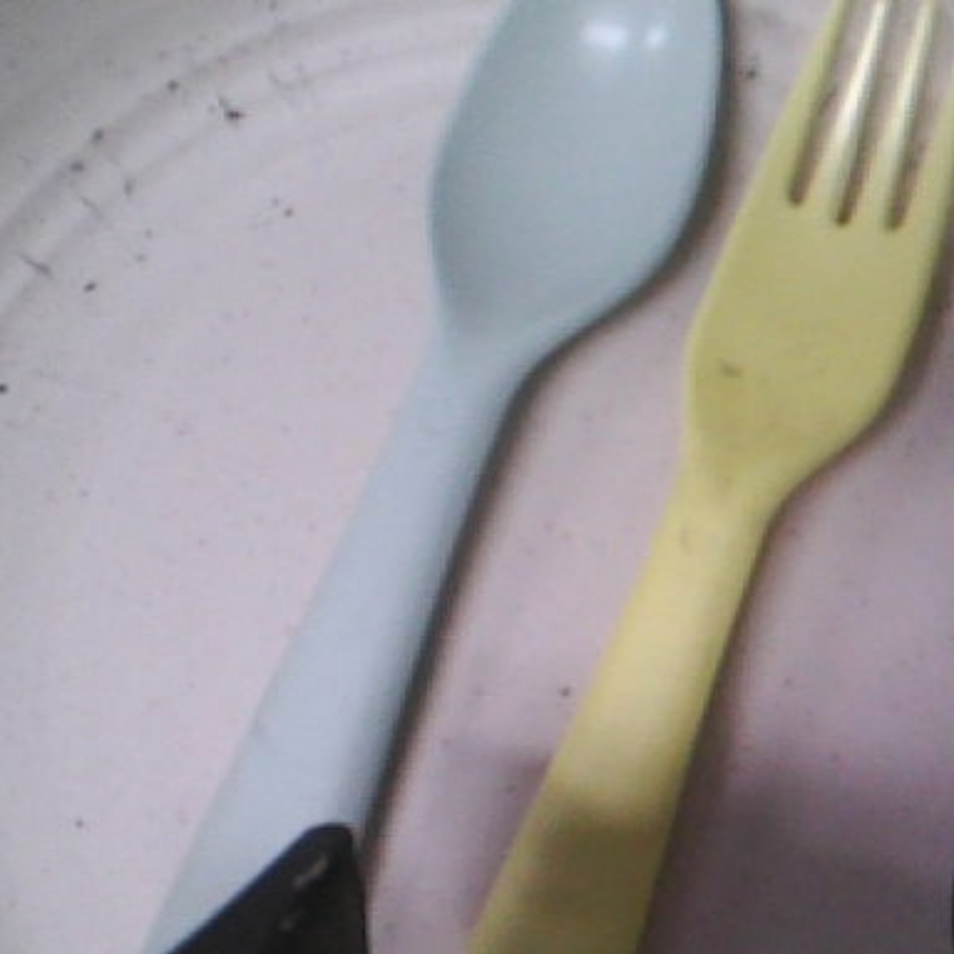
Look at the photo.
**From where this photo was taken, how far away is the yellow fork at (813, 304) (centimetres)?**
about 14.6 cm

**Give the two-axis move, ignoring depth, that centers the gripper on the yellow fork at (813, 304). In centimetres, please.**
1.6 cm right, 4.9 cm up

